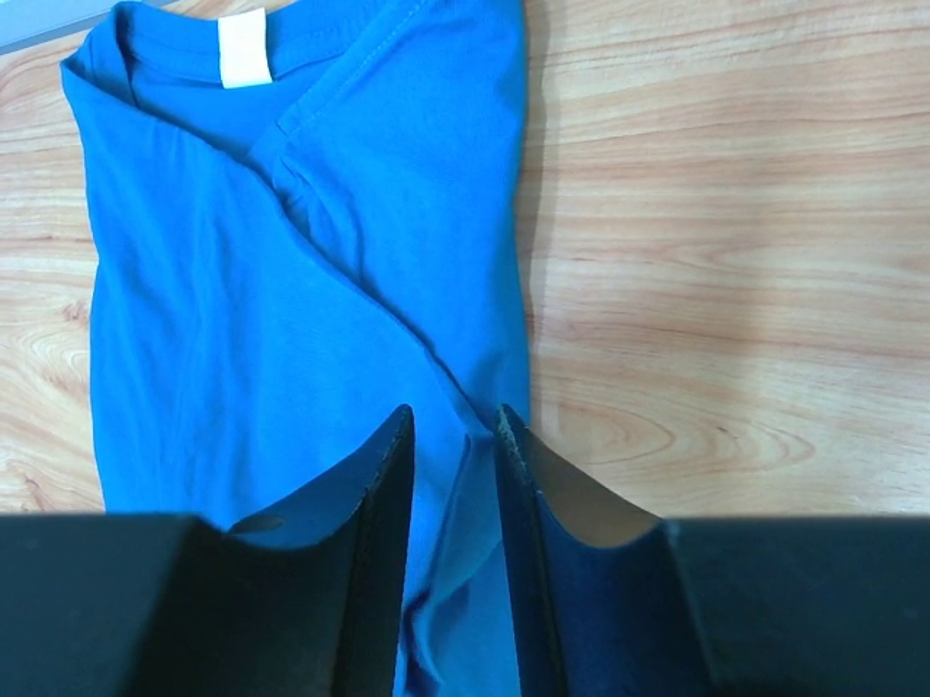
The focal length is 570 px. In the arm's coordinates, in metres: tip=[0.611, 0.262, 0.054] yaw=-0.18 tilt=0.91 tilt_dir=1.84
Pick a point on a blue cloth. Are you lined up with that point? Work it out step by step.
Blue cloth: at (305, 231)
Going straight down, the gripper lands at: (482, 412)
Offset right in the image ≈ -0.068 m
Offset up in the image ≈ 0.056 m
Image right, in the arm's axes = (cos(yaw), sin(yaw)) = (cos(-0.18), sin(-0.18)) = (0.984, -0.179)
Image up, in the arm's axes = (-sin(yaw), cos(yaw)) = (0.179, 0.984)
Move = offset right × image right + offset up × image up = -0.068 × (0.984, -0.179) + 0.056 × (0.179, 0.984) = (-0.057, 0.067) m
Goal = tip + move = (0.611, 0.262) + (-0.057, 0.067) = (0.554, 0.329) m
Distance to move = √((-0.057)² + 0.067²) = 0.088 m
Lined up (within 0.02 m)? 0.088 ≥ 0.02, so no
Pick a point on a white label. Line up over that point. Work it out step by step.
White label: at (243, 57)
Going straight down, the gripper lands at: (482, 412)
Offset right in the image ≈ -0.095 m
Offset up in the image ≈ 0.119 m
Image right, in the arm's axes = (cos(yaw), sin(yaw)) = (cos(-0.18), sin(-0.18)) = (0.984, -0.179)
Image up, in the arm's axes = (-sin(yaw), cos(yaw)) = (0.179, 0.984)
Move = offset right × image right + offset up × image up = -0.095 × (0.984, -0.179) + 0.119 × (0.179, 0.984) = (-0.072, 0.134) m
Goal = tip + move = (0.611, 0.262) + (-0.072, 0.134) = (0.539, 0.396) m
Distance to move = √((-0.072)² + 0.134²) = 0.152 m
Lined up to begin with (within 0.02 m)? 0.152 ≥ 0.02, so no
